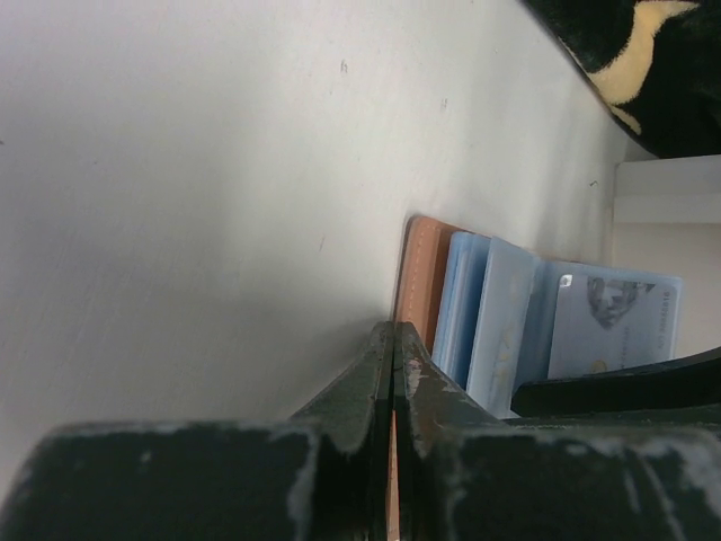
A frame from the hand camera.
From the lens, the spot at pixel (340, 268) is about 14 centimetres away.
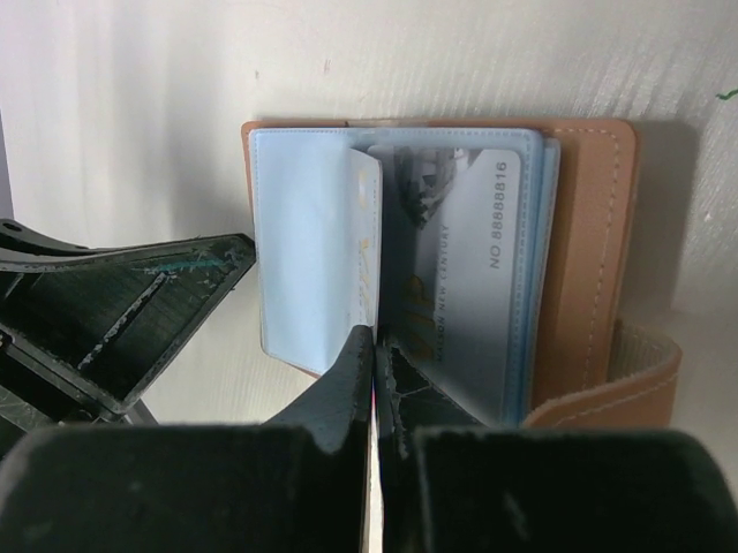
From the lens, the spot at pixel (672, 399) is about 11 centimetres away.
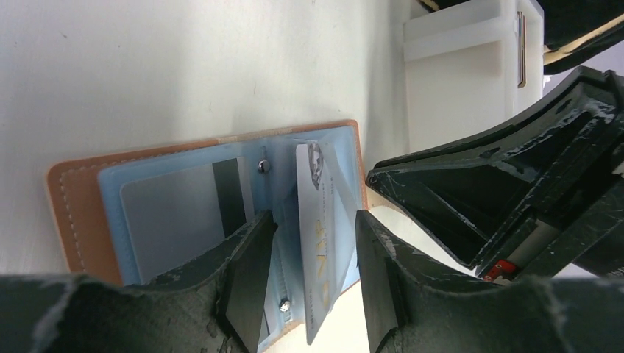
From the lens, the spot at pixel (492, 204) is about 16 centimetres away.
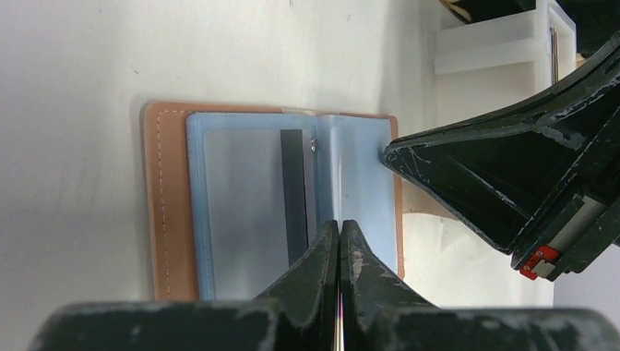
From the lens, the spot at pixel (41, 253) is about 11 centimetres away.
